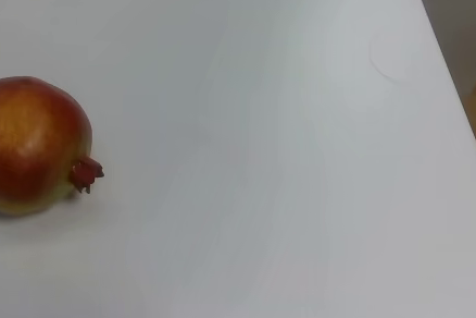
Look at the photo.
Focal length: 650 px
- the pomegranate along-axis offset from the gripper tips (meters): 0.205
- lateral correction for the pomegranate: left
